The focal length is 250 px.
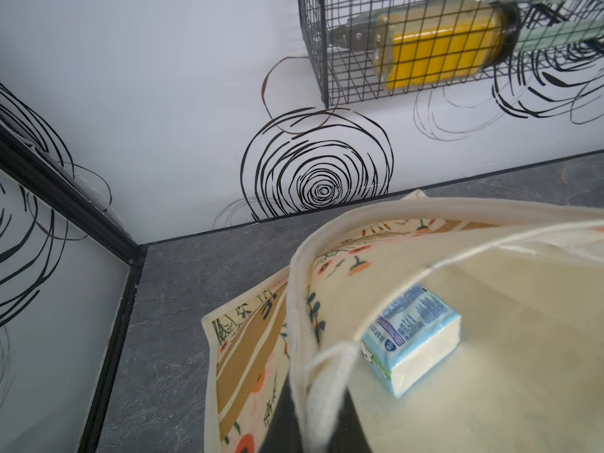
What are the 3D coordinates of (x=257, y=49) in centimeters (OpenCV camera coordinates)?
(-5.9, -22.4, 35.0)

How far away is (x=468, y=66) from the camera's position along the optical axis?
20.3cm

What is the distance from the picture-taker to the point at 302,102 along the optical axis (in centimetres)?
40.9

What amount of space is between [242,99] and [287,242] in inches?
9.63

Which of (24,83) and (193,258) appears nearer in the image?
(24,83)

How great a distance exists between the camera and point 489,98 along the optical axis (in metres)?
0.436

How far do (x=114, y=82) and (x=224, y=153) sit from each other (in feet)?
0.542

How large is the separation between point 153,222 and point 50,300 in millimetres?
194

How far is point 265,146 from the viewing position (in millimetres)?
458

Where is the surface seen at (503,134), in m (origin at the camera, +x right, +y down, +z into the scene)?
(0.406, -0.174, 0.491)

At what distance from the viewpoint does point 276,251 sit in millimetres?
492

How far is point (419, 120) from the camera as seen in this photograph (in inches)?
17.90

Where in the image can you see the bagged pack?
(409, 338)

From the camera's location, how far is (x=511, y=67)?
0.403 meters

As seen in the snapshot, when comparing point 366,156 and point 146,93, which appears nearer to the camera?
point 146,93

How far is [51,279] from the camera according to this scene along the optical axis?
41.3 centimetres

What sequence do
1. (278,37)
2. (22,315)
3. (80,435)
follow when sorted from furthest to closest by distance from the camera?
(80,435) > (22,315) > (278,37)

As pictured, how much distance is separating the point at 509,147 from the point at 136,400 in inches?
31.41
